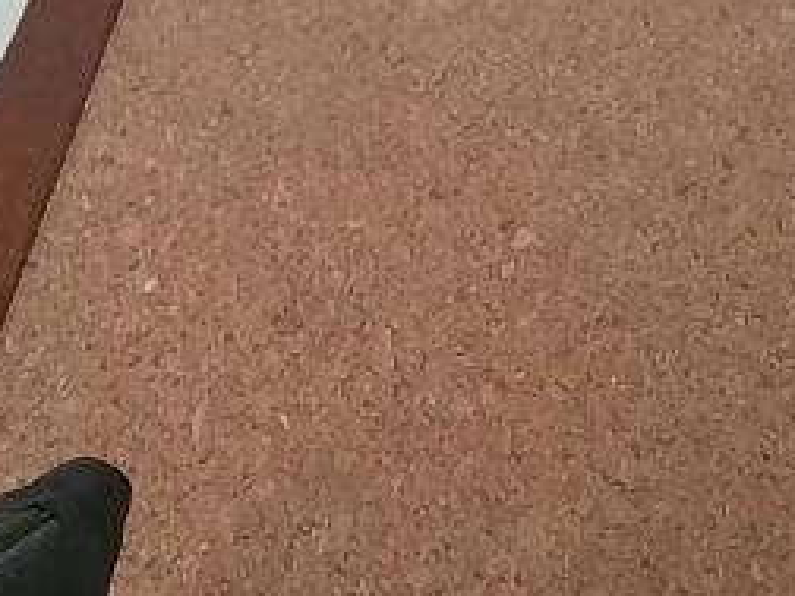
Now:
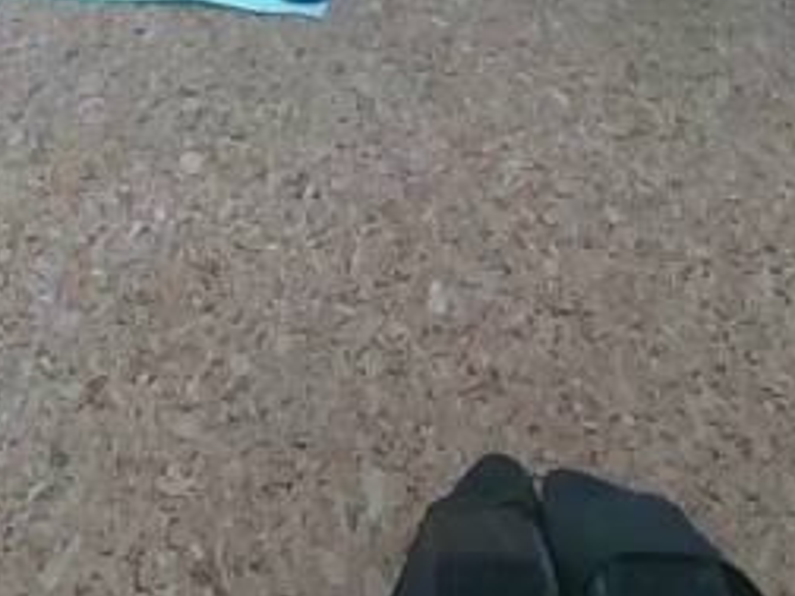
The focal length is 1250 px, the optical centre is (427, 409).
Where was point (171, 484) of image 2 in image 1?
out of view
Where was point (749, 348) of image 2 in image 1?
out of view
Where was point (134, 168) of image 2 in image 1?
[751, 13]
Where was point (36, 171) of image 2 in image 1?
[689, 8]
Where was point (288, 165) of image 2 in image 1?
out of view
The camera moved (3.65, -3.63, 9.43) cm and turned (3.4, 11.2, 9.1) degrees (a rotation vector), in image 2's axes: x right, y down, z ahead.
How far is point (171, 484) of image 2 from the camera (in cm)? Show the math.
Same point in image 1: out of view, so can't triangulate
Depth by eye ≈ 11.3 cm
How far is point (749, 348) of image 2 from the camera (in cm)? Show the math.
Same point in image 1: out of view, so can't triangulate
Depth by eye ≈ 12.2 cm
